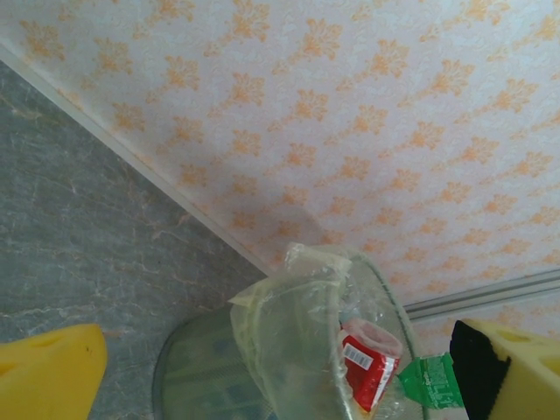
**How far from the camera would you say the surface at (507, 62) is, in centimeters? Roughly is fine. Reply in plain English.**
The z-distance from the camera to the surface at (507, 62) is 44 cm.

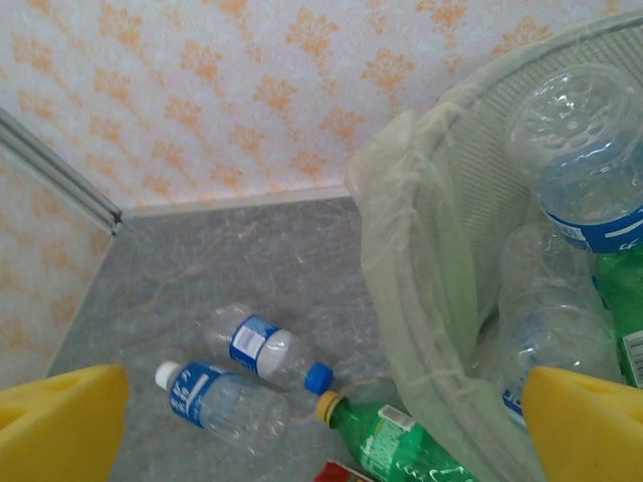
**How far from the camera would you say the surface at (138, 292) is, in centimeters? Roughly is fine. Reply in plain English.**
The z-distance from the camera to the surface at (138, 292) is 60 cm.

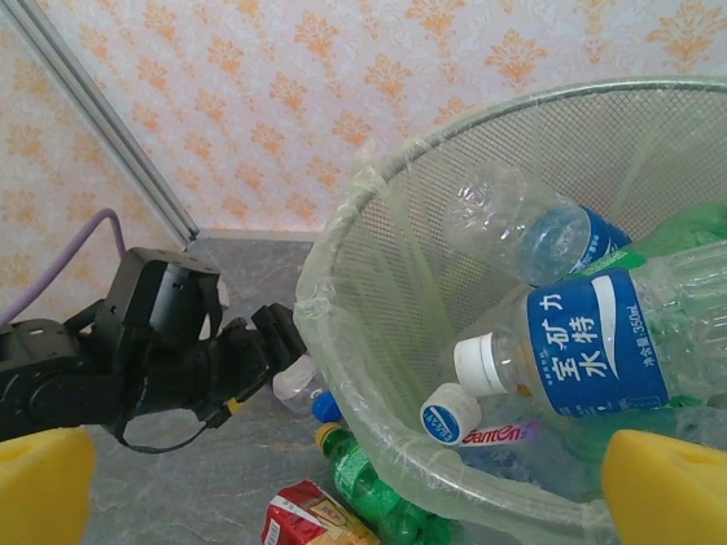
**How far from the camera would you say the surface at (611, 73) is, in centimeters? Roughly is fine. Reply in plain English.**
The z-distance from the camera to the surface at (611, 73) is 48 cm.

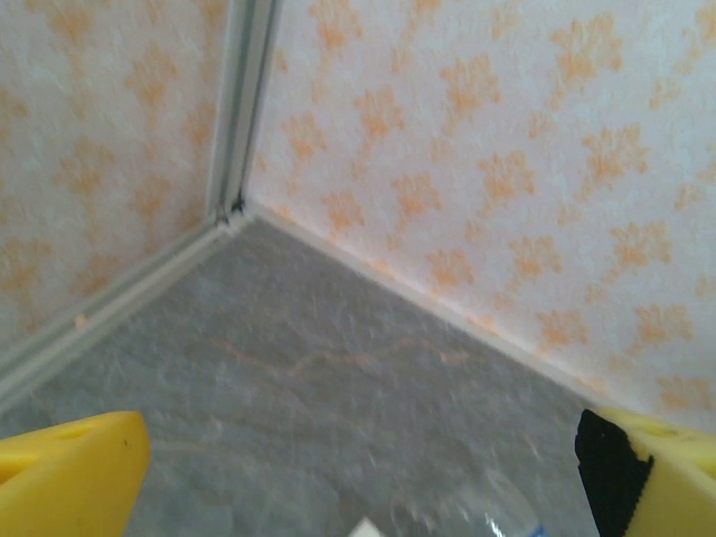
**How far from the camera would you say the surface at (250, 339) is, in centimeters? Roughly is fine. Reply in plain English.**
The z-distance from the camera to the surface at (250, 339) is 40 cm.

